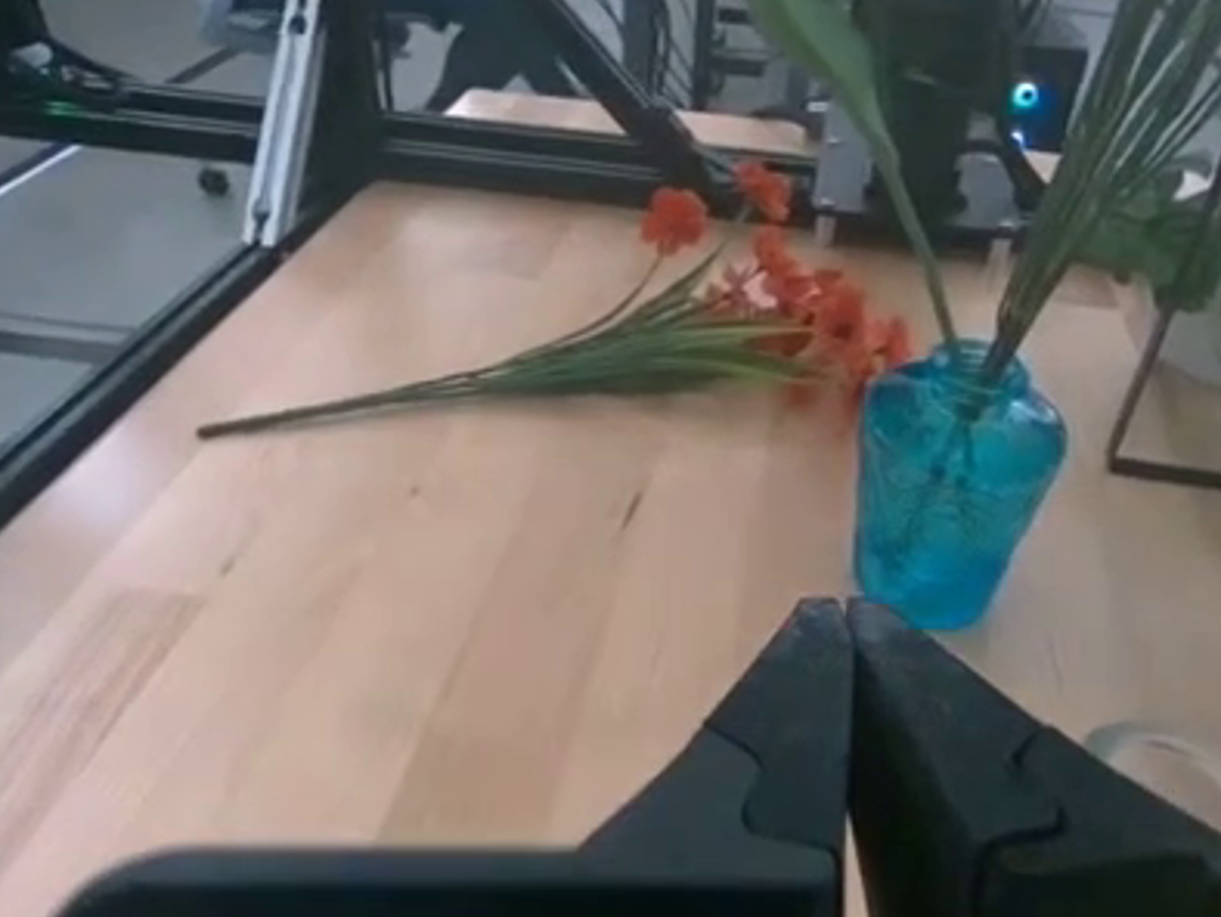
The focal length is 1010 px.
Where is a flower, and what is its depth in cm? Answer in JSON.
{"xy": [674, 218], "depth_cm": 51.5}
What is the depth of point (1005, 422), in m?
0.326
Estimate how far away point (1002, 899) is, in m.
0.058
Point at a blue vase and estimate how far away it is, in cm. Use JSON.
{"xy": [965, 441], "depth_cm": 32.5}
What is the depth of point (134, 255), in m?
2.128
